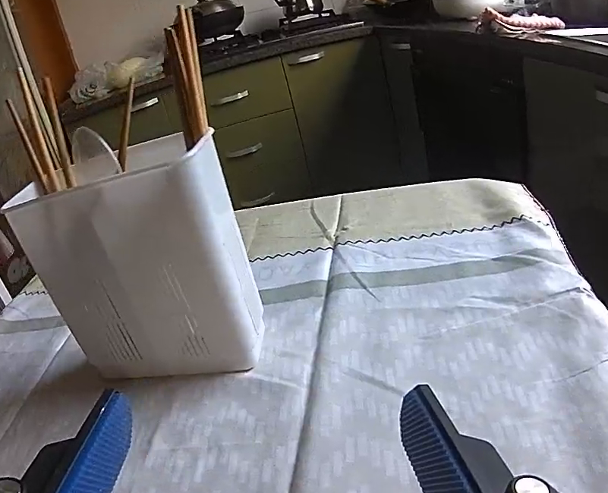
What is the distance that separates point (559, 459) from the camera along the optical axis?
0.20 meters

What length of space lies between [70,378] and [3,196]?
0.97m

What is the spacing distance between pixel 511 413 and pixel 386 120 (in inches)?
69.67

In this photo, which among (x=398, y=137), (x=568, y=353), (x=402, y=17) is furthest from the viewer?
(x=398, y=137)

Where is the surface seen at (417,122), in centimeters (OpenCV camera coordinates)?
(42.5, -46.1, 166.1)

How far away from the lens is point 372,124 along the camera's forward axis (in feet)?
6.17

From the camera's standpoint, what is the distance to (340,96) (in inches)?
70.60

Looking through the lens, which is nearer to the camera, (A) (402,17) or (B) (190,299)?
(B) (190,299)

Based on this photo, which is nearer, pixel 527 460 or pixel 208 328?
pixel 527 460

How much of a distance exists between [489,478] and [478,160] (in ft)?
4.47

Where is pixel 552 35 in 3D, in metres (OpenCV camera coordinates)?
(0.578, -0.491, 0.890)

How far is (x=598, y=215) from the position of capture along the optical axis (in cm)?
85.5

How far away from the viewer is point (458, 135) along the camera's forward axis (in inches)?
54.13

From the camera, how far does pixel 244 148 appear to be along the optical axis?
1.82 metres

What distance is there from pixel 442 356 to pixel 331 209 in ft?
0.83

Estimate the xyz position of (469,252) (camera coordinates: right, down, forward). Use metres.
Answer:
(0.142, 0.003, 0.384)

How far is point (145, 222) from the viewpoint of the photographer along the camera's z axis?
0.25m

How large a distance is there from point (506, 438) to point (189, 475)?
18.3cm

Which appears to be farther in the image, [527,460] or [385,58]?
[385,58]

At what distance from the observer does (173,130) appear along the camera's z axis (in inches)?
67.52

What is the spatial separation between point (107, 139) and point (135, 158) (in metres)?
1.54

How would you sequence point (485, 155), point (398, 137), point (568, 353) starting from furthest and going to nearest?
point (398, 137)
point (485, 155)
point (568, 353)

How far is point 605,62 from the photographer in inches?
26.93
